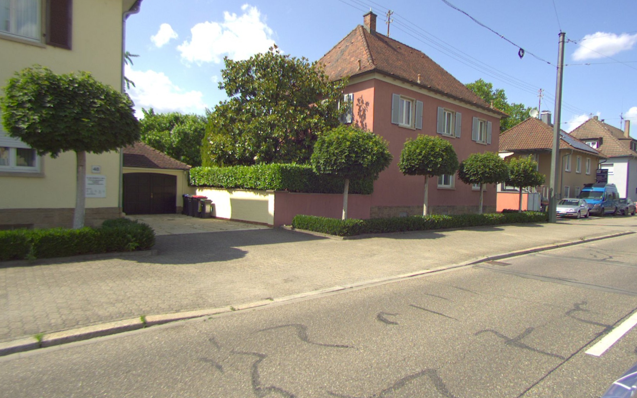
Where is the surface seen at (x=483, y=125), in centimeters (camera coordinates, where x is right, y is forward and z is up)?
(1066, 2408, 456)

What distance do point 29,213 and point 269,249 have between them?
19.7 feet

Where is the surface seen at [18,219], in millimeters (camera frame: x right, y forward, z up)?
(-7307, 9267, -483)

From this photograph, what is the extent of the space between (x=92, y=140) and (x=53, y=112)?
75cm

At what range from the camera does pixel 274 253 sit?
882 cm

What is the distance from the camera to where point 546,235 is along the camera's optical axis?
14260 mm

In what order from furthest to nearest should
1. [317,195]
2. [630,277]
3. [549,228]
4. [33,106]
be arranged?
1. [549,228]
2. [317,195]
3. [630,277]
4. [33,106]

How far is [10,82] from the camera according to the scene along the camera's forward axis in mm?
7007

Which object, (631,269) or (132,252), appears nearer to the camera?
(132,252)

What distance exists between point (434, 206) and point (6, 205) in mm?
17920

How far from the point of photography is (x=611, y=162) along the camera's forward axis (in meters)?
46.2

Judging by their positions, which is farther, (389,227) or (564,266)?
(389,227)

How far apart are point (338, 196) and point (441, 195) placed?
779 centimetres

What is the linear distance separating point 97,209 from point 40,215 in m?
1.25

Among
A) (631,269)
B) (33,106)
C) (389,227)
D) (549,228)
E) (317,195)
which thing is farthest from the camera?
(549,228)

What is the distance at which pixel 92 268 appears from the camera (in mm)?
6559

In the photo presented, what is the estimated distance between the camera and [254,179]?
15070mm

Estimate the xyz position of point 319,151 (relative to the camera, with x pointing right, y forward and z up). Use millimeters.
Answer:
(31, 12245, 1490)

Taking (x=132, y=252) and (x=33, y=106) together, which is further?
(x=132, y=252)

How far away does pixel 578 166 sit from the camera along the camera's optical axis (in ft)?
113

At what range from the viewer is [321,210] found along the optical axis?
1541 cm

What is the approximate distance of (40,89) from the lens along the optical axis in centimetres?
689

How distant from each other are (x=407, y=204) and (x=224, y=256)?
12.7 metres
